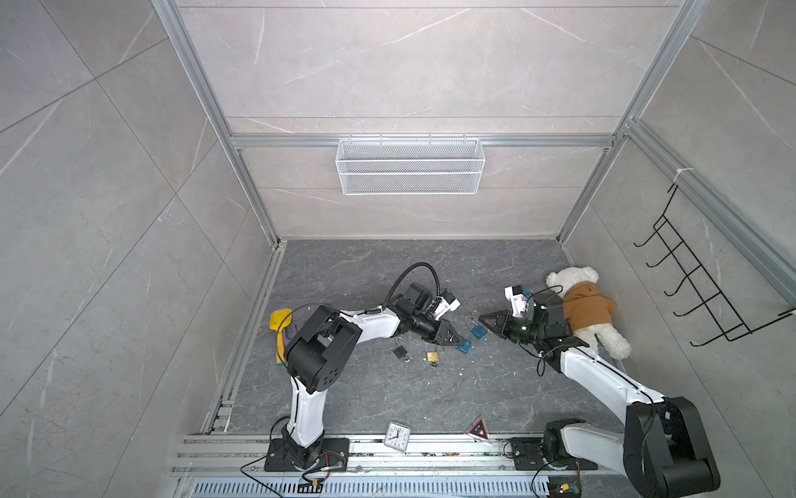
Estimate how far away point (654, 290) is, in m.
0.836
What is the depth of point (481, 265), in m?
1.150
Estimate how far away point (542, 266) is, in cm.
115.0
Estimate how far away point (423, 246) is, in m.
1.209
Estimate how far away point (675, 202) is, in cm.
76.4
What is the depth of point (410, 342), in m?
0.947
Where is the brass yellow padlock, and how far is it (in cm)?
(432, 356), 91.1 cm
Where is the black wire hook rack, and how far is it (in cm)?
(667, 257), 76.1 cm
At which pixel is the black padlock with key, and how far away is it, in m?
(401, 352), 0.917 m
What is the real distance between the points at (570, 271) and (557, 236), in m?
0.301
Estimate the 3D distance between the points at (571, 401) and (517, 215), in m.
0.673
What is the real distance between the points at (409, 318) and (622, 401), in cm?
43.5
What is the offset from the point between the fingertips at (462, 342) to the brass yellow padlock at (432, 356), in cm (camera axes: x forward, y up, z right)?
6.3, -5.7, -7.8
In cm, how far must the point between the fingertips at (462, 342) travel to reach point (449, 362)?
9.8
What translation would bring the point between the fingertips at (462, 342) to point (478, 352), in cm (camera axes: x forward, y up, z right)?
8.1, -5.0, 6.4
